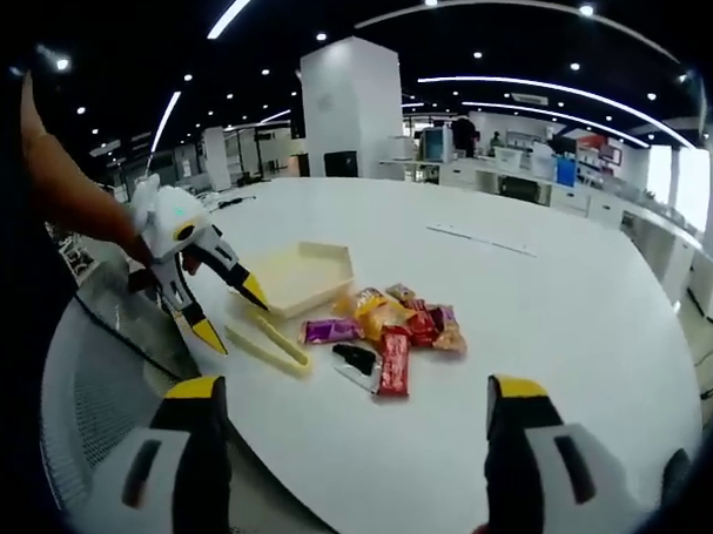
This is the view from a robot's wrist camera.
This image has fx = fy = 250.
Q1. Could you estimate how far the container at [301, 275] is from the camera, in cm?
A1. Close to 43.1cm.

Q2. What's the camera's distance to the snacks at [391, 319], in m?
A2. Close to 0.297m.

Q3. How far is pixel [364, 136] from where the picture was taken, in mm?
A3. About 2817mm from the camera.

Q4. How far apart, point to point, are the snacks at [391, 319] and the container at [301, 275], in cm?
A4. Somewhere around 20.1cm.

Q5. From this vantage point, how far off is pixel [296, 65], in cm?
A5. It's 310.0cm away.

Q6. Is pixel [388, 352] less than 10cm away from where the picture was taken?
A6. no

